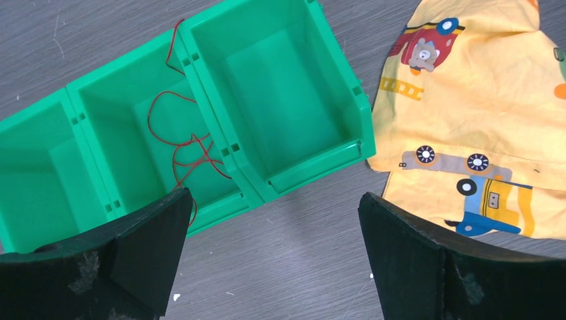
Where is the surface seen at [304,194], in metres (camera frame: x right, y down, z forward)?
(0.027, 0.034, 0.319)

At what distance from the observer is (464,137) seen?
10.79 inches

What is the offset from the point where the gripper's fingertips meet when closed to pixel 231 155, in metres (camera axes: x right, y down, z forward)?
(-0.038, -0.025, 0.098)

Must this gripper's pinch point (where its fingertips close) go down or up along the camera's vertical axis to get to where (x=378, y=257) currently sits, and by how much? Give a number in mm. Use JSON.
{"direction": "down", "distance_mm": 21}

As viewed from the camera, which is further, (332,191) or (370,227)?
(332,191)

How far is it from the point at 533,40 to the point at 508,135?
8.4 centimetres

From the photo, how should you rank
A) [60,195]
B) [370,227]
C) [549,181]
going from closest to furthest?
1. [370,227]
2. [549,181]
3. [60,195]

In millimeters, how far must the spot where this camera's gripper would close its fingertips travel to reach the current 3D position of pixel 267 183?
124

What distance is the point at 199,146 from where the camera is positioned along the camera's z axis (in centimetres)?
33.1

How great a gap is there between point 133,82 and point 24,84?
0.187 metres

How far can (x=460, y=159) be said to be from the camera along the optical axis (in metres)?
0.288

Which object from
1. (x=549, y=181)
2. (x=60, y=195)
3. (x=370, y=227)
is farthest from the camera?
(x=60, y=195)

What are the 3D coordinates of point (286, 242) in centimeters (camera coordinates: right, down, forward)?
(0.7, 8.7, 32.0)

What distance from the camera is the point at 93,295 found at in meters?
0.073

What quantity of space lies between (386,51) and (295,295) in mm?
285

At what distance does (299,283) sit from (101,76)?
287mm

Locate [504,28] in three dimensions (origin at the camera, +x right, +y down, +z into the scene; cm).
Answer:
(20.3, -12.2, 25.7)

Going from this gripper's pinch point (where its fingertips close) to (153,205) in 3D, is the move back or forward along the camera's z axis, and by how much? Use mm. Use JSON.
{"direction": "back", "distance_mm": 29}

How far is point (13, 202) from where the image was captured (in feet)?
0.947

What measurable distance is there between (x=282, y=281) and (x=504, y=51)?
0.314 m

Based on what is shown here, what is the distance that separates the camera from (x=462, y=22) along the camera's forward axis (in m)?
0.264

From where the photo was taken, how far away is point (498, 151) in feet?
0.877

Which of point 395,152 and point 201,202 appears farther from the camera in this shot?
point 201,202

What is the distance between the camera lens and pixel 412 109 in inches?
11.23

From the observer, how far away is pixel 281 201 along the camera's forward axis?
32.1 centimetres

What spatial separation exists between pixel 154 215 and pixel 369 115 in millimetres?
191

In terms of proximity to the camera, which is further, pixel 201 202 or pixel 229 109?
pixel 201 202
